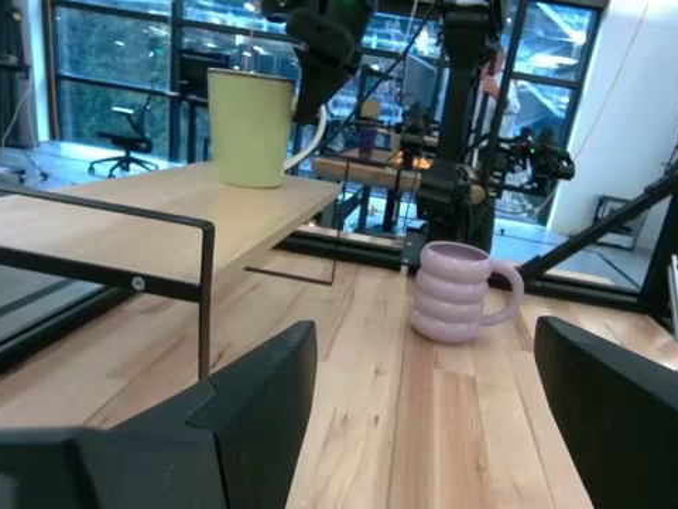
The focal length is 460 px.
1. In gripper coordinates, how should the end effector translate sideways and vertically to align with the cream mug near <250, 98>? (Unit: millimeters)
In the end effector's frame, pointing the fingers straight at the cream mug near <250, 98> calls for a shift of 145 mm left and 51 mm up.
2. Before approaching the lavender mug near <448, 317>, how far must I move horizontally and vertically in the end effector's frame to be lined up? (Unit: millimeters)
Move the gripper 66 mm right and 191 mm down.
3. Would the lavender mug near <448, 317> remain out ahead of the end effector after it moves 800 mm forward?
Nope
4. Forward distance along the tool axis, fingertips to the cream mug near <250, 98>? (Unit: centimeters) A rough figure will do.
It's 40 cm.
